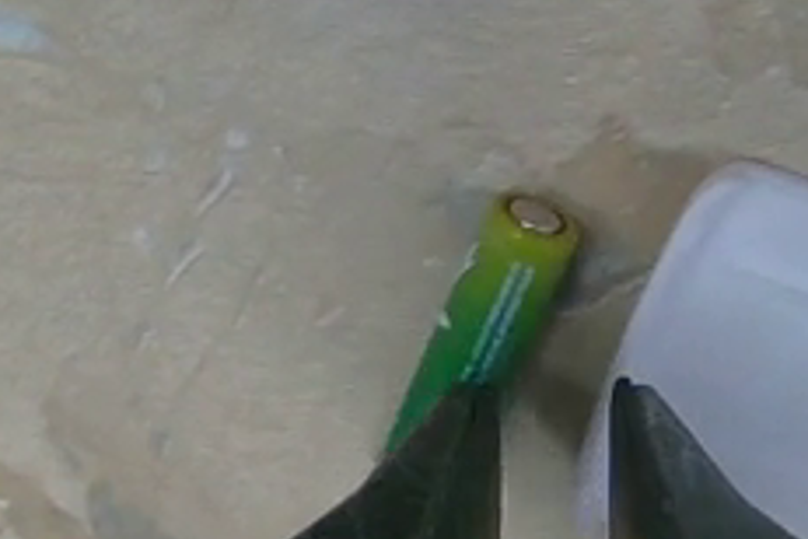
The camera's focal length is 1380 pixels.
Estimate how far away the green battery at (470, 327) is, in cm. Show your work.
Physical size ≈ 1.0 cm
Endpoints: (440, 314), (526, 353)
Apparent size = √((526 − 440)² + (353 − 314)²) = 94 px
Distance = focal length × physical size ÷ apparent size = 1380 × 1.0 ÷ 94 = 14.7 cm
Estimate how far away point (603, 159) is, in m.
0.150
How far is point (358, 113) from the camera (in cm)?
15.0
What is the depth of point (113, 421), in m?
0.170
